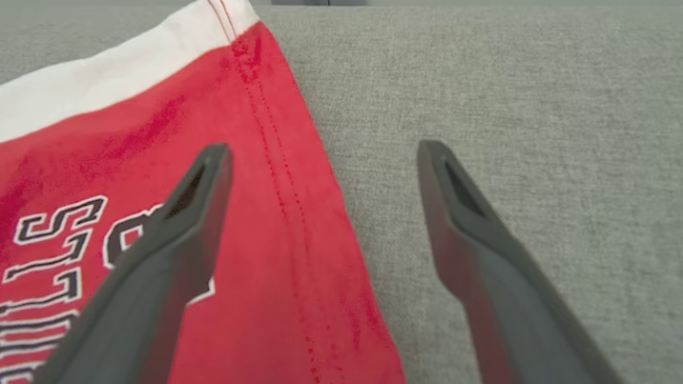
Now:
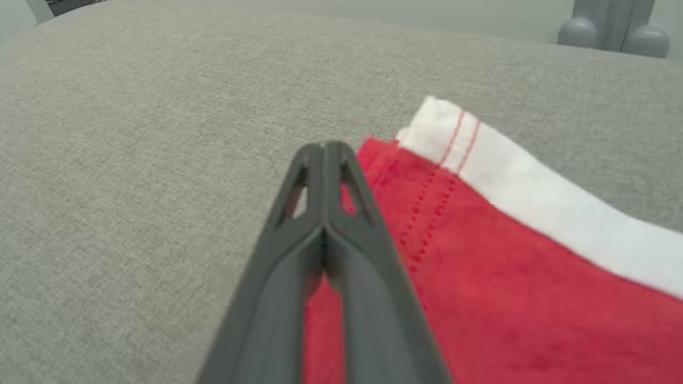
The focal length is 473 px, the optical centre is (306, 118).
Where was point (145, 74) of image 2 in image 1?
out of view
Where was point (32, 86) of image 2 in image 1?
out of view
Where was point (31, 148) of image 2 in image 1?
out of view
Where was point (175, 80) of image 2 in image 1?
out of view
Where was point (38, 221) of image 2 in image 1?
out of view
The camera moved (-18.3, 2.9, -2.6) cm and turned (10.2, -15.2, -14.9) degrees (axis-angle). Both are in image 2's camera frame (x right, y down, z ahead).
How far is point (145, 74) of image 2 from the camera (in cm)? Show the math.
Match in image 1: out of view, so can't triangulate
Depth by eye ≈ 33.1 cm
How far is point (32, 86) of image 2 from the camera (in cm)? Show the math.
Match in image 1: out of view, so can't triangulate
Depth by eye ≈ 35.8 cm
